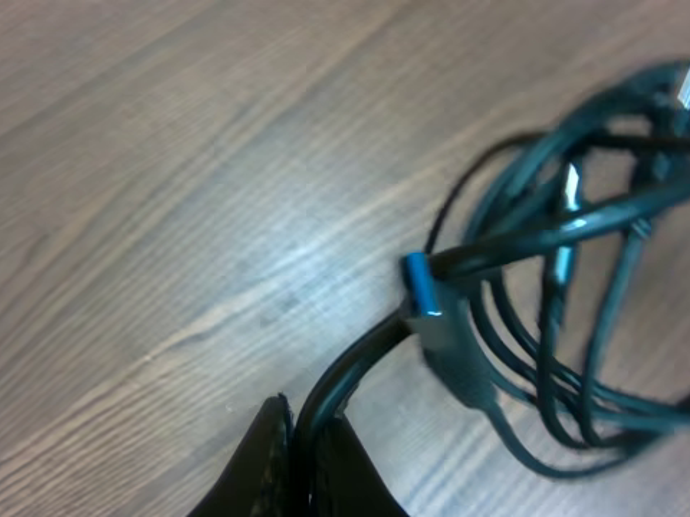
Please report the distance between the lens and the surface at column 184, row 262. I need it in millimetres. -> 328 millimetres
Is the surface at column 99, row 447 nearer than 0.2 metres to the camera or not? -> no
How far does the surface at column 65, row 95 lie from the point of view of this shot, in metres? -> 0.350 metres
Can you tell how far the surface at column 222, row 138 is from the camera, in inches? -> 13.9 inches
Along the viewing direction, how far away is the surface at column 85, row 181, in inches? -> 13.2 inches
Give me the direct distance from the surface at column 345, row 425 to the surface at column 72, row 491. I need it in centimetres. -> 29.9 centimetres
